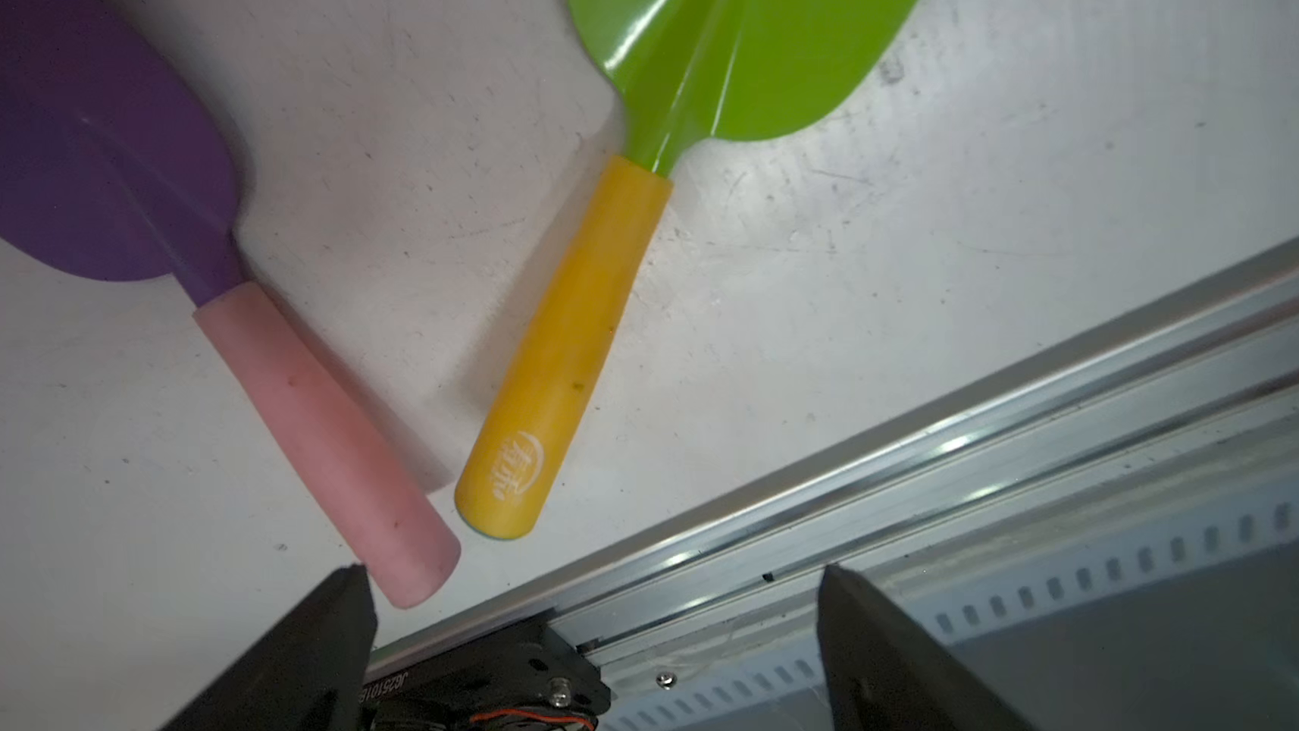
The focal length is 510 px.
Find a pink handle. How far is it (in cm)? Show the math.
Position in the image: (363, 487)
Endpoints: (223, 294), (437, 589)
Apparent size = sqrt((437 - 223)^2 + (589 - 294)^2) = 364 px
Actual size ≈ 9.9 cm
Distance = focal length * actual size / apparent size = 510 * 9.9 / 364 = 13.9 cm
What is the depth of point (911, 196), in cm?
13.4
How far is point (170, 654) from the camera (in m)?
0.246
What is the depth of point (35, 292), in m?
0.150
